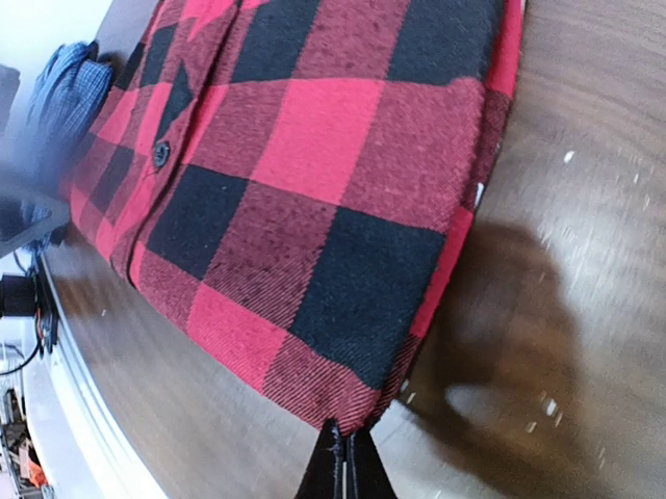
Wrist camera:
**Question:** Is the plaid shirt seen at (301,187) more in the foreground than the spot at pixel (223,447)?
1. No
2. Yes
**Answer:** 2

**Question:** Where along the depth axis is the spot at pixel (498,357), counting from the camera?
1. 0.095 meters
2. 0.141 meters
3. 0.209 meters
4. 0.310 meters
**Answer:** 1

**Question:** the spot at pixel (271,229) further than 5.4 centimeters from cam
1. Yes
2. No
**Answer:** 1

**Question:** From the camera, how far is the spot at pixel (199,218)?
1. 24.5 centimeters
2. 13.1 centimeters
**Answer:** 2

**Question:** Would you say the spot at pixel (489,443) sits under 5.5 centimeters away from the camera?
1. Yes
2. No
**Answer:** 2

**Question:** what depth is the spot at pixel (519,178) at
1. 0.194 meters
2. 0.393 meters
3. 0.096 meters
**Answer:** 3

